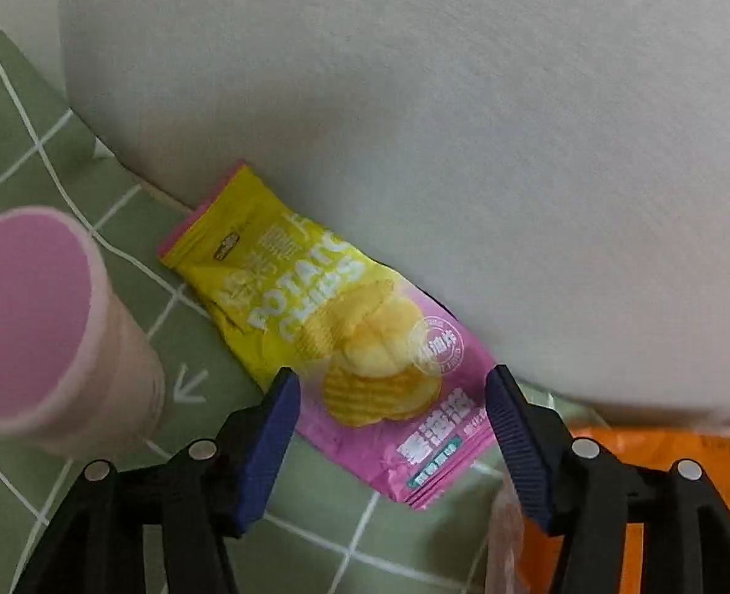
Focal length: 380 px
Need to know how much deeper point (205,253) is than point (260,109). Use centimetres.
Answer:
2.2 centimetres
Let me check the distance from point (337,48) to the potato chips packet near (327,348). Use centimetres.
Answer:
8.6 centimetres
The potato chips packet near (327,348) — depth? Use centimetres.
Answer:
11.8 centimetres
Okay, point (587,143) versus point (304,443): which one's closer to the camera?
Answer:
point (587,143)
